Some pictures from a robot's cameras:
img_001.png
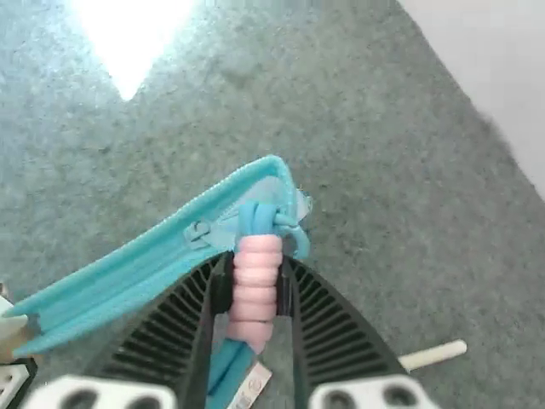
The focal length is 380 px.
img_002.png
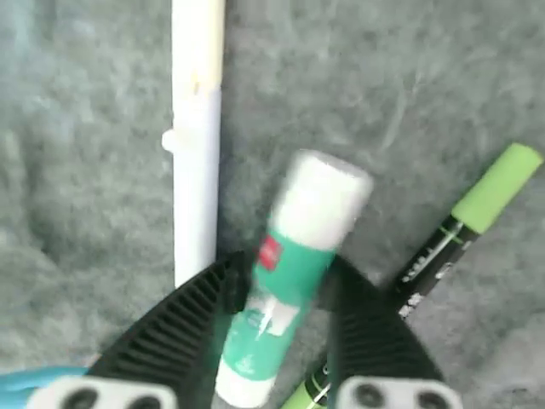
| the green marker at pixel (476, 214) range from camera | 11.0 cm |
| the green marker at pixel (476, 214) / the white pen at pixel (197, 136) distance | 8.2 cm |
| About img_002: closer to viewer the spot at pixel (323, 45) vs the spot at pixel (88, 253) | the spot at pixel (323, 45) |
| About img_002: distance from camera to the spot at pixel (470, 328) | 12.9 cm |
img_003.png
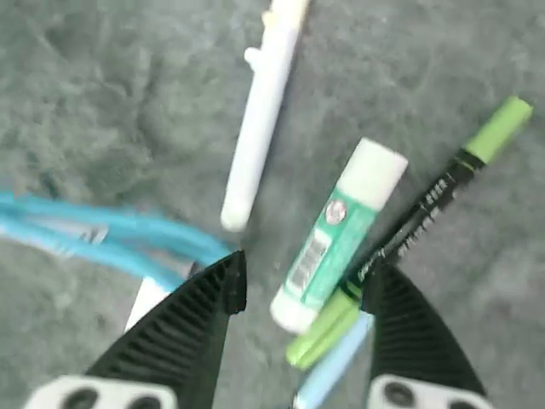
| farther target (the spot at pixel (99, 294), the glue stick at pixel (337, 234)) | the spot at pixel (99, 294) |
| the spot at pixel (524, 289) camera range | 16.6 cm |
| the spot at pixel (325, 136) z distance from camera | 15.5 cm |
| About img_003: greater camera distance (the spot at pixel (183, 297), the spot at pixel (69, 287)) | the spot at pixel (69, 287) |
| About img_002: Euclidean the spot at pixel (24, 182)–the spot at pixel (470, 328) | 15.1 cm |
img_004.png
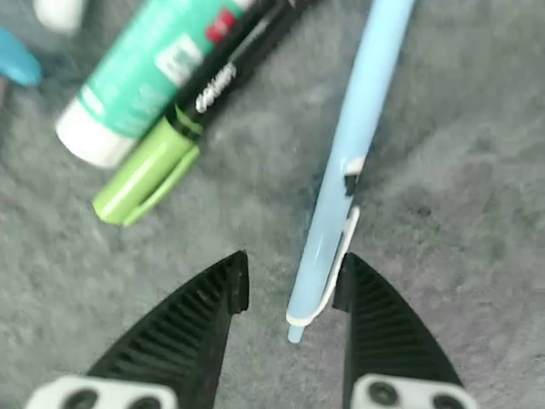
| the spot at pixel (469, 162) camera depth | 12.4 cm |
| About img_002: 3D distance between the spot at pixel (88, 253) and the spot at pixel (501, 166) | 12.9 cm |
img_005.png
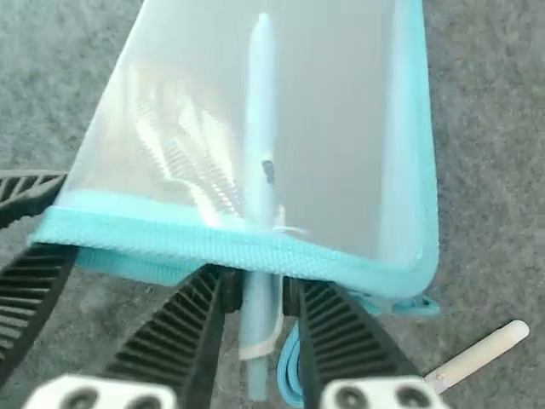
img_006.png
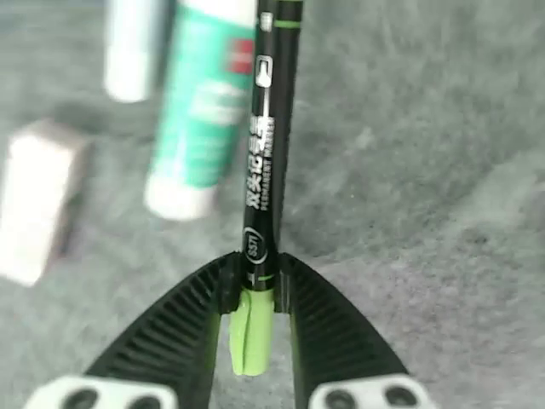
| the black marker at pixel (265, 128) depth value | 10.3 cm |
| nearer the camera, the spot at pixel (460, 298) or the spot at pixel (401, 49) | the spot at pixel (401, 49) |
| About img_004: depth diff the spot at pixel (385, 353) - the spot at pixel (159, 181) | -3.2 cm |
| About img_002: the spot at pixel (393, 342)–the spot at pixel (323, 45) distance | 7.7 cm |
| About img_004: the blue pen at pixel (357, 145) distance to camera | 11.4 cm |
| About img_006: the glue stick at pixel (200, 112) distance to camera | 10.9 cm |
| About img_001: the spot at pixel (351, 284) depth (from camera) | 35.7 cm |
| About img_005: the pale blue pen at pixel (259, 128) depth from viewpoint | 16.0 cm |
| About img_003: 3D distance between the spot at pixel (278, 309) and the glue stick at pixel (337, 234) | 4.1 cm |
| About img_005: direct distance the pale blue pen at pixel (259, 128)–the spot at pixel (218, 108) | 2.0 cm |
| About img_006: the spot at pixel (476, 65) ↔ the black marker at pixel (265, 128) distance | 6.7 cm |
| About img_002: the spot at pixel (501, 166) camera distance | 10.8 cm |
